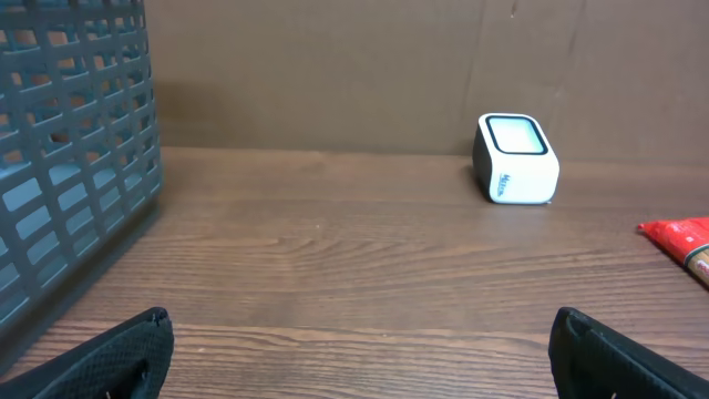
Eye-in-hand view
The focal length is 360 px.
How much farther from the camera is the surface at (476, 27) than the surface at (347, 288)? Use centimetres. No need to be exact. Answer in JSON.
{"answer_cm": 18}

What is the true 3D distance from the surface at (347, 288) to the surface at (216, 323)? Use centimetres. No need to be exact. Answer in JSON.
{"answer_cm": 12}

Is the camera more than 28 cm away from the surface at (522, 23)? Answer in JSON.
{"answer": true}

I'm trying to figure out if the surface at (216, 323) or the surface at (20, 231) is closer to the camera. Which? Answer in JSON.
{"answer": "surface at (20, 231)"}

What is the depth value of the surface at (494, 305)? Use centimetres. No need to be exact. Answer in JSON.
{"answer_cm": 33}

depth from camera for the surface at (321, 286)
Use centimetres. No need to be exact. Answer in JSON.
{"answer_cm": 34}

